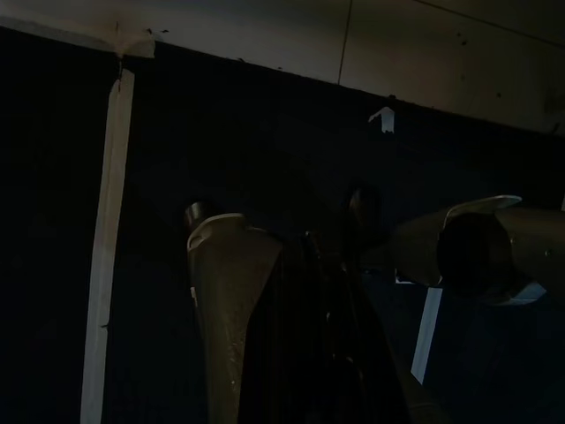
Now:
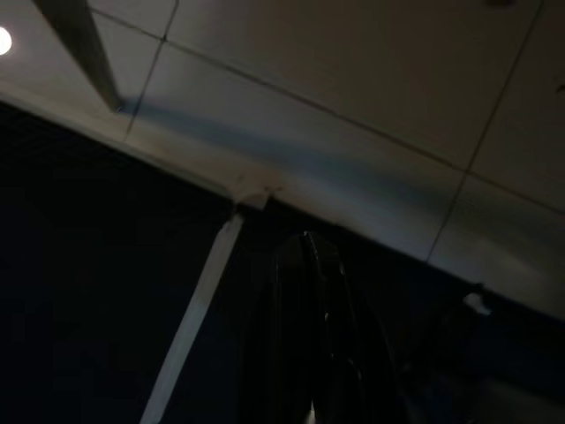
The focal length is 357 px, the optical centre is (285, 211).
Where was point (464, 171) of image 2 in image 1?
out of view
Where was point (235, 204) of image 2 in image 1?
[120, 57]
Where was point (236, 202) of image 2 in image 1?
[120, 55]
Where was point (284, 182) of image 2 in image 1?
[169, 22]
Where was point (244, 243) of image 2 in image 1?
[143, 99]
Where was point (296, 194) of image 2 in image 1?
[185, 34]
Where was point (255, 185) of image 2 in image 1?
[137, 32]
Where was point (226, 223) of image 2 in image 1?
[116, 83]
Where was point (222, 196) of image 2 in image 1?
[103, 51]
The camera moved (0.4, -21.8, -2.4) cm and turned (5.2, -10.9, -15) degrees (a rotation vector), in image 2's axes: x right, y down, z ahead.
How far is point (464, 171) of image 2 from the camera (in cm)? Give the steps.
Match in image 1: out of view, so can't triangulate
Depth by eye ≈ 66.2 cm
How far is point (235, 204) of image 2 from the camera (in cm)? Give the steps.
Match in image 1: (120, 57)
Lens distortion: small
Corrected for the turn = (120, 57) rotated by (-5.2, 10.9, 15) degrees = (237, 76)
Shift in y = 76 - 204 = -128 px
Pixels from centre = 76 - 211 = -135 px
Depth = (focal length · move down - pixels from centre · move ahead) / shift = (357 · (-21.8) - (-135) · (-2.4)) / (-128) = (-7782.6 - 324) / (-128) = -8106.6 / (-128) = 63.3 cm
